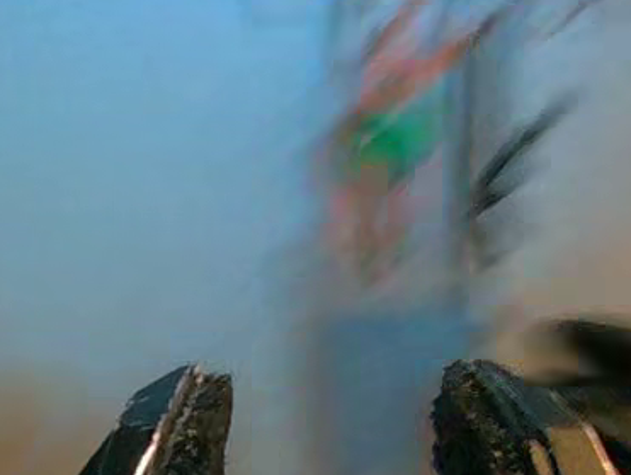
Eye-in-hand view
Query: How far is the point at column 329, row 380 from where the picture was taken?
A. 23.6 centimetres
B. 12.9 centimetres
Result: A.
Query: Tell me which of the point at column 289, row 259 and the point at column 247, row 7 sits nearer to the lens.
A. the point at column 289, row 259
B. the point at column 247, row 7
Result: B.
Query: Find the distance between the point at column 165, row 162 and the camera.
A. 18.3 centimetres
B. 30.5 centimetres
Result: A.
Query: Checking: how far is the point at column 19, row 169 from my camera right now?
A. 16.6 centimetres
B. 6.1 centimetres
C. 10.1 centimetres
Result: A.
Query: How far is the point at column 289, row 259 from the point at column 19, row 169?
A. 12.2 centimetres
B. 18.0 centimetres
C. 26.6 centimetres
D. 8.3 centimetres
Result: D.
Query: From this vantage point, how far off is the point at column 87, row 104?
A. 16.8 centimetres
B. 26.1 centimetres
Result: A.
